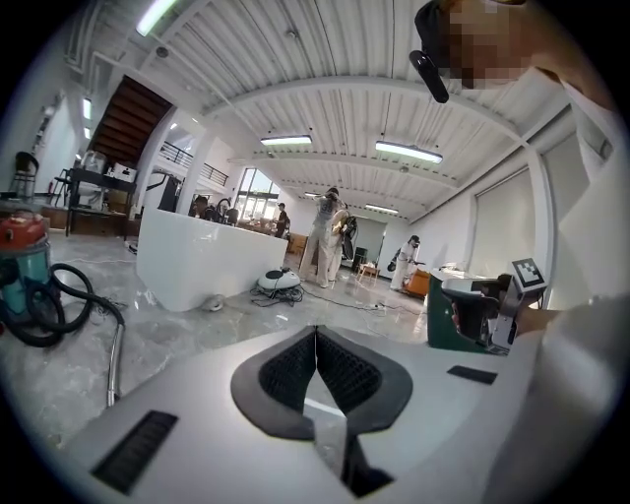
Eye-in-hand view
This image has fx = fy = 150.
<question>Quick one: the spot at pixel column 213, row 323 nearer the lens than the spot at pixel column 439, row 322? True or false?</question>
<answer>true</answer>
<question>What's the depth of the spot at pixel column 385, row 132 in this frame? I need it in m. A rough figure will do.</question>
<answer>Relative to the camera, the spot at pixel column 385, row 132 sits at a depth of 2.1 m.</answer>
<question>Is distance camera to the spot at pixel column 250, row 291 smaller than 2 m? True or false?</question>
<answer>true</answer>
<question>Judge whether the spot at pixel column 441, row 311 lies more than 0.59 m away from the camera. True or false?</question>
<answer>true</answer>
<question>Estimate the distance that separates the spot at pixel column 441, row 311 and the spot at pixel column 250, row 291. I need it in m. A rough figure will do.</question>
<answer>The spot at pixel column 441, row 311 and the spot at pixel column 250, row 291 sit about 1.7 m from each other.</answer>
